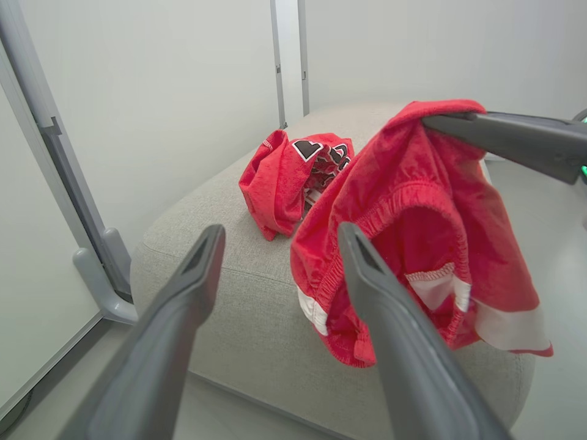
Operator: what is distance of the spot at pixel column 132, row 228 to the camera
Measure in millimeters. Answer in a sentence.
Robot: The camera sees the spot at pixel column 132, row 228 at a depth of 758 millimeters.
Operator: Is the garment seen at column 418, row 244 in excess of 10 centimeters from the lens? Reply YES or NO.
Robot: YES.
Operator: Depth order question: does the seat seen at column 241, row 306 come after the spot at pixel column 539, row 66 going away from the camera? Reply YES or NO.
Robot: NO.
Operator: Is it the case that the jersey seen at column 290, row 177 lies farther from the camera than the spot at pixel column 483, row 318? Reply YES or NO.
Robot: YES.
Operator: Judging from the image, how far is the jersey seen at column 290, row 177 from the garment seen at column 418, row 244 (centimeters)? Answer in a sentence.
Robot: The vector from the jersey seen at column 290, row 177 to the garment seen at column 418, row 244 has a length of 20.2 centimeters.
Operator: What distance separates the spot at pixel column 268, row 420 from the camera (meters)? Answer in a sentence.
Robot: The spot at pixel column 268, row 420 is at a depth of 0.547 meters.
